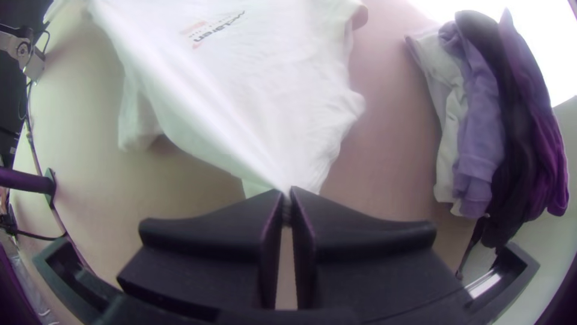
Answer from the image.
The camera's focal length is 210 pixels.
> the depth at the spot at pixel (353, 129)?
22.5 cm.
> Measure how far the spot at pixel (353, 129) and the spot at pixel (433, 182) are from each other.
13.9 cm.
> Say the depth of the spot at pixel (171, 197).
18.3 cm.
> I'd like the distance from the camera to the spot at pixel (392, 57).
26.1 cm.
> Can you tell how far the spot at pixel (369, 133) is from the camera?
22.6 cm.
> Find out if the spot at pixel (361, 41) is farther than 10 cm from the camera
Yes.
